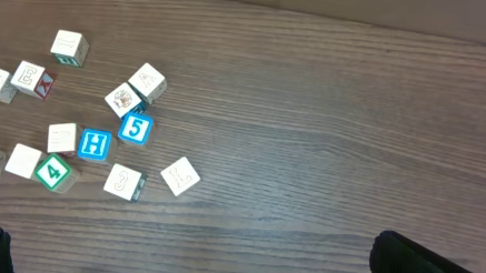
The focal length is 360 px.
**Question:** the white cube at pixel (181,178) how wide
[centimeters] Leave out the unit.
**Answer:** 2.9

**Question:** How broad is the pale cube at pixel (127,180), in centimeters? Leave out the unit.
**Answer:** 3.5

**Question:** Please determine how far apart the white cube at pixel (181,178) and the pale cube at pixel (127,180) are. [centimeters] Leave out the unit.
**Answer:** 5.5

